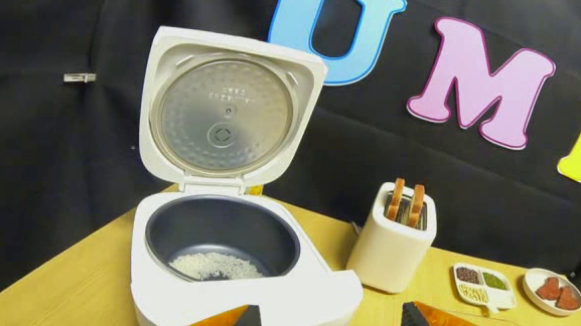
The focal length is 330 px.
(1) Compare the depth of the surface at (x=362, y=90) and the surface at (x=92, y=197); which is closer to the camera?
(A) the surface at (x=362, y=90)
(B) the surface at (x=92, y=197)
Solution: A
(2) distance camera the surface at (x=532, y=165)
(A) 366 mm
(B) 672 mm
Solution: B
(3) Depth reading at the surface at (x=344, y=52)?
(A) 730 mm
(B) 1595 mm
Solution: A
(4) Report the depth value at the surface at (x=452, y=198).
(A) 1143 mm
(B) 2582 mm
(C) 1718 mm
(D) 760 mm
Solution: D
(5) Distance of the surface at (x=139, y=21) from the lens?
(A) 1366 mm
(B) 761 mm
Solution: B
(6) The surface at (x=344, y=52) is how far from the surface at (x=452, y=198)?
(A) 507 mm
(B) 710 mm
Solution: A
